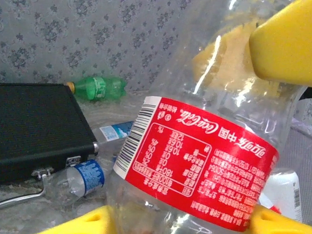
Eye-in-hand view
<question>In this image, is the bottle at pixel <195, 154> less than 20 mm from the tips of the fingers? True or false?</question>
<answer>false</answer>
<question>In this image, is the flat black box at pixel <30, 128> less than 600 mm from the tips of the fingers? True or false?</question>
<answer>true</answer>
